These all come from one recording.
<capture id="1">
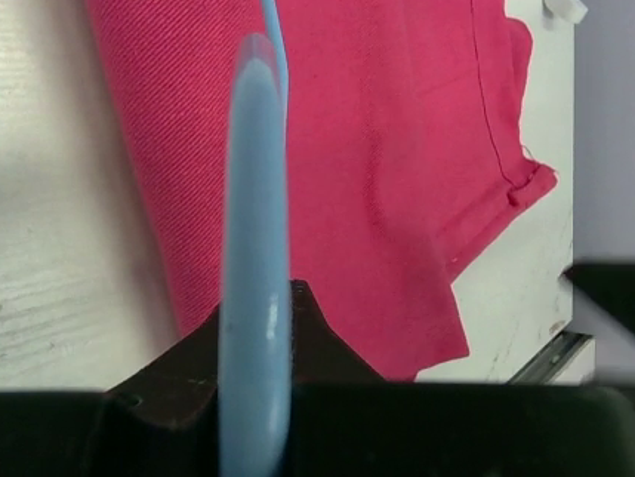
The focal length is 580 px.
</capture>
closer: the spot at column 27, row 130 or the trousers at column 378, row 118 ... the spot at column 27, row 130
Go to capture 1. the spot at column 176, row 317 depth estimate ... 23 centimeters
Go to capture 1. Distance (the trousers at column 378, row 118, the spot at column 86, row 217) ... 14 centimeters
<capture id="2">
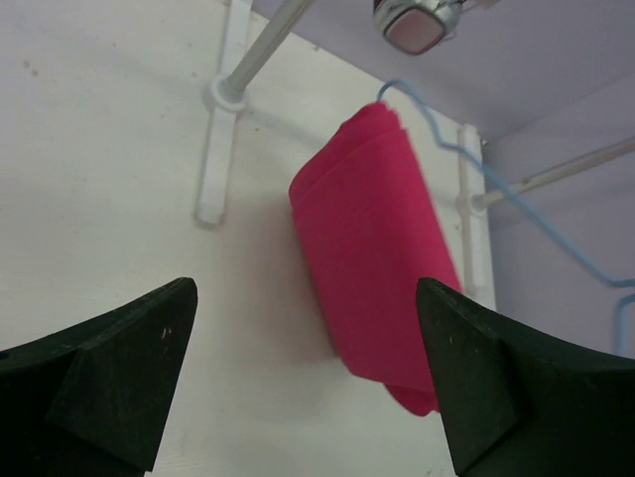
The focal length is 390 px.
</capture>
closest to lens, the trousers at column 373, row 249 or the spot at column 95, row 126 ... the trousers at column 373, row 249
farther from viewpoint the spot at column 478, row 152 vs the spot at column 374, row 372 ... the spot at column 478, row 152
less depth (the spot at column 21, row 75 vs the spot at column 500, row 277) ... the spot at column 21, row 75
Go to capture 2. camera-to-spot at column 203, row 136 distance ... 50 centimeters
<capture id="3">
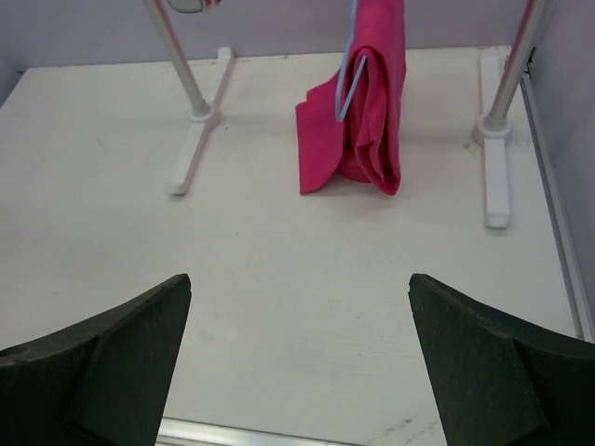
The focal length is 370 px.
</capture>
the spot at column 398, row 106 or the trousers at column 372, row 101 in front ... the trousers at column 372, row 101
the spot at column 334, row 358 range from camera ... 46 centimeters
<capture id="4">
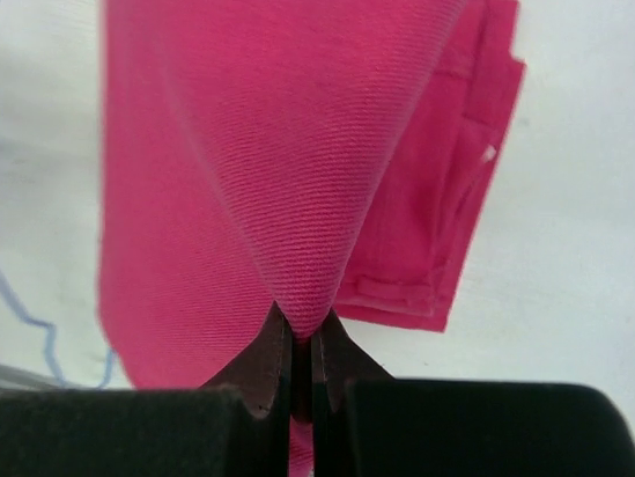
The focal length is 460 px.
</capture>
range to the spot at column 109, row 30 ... 30 centimeters
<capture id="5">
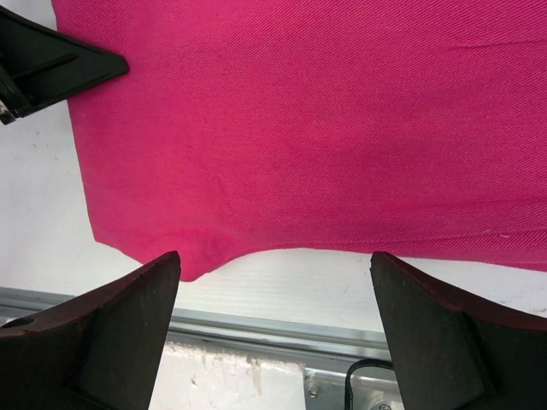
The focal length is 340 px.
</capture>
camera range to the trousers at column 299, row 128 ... 23 centimeters
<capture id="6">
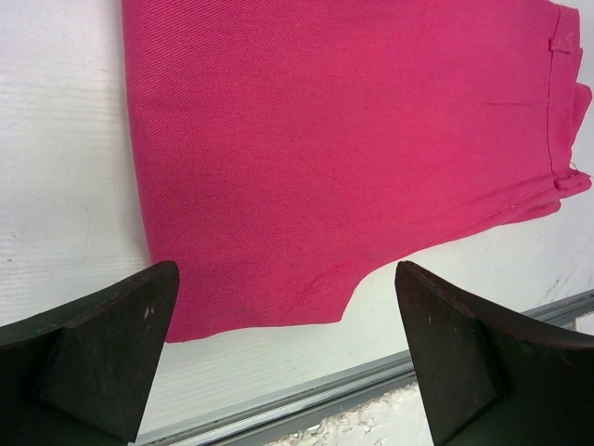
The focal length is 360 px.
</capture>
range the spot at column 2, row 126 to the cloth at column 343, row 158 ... 21 centimeters
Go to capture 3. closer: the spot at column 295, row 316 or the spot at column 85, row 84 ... the spot at column 295, row 316
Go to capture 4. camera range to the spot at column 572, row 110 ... 31 centimeters
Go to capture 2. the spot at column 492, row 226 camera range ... 86 centimeters
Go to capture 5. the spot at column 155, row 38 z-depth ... 25 centimeters
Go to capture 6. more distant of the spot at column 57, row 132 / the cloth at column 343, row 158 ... the cloth at column 343, row 158
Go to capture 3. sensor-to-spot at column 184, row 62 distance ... 60 centimeters
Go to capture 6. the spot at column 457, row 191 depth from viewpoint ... 34 centimeters
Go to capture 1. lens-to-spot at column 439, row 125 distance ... 35 centimeters
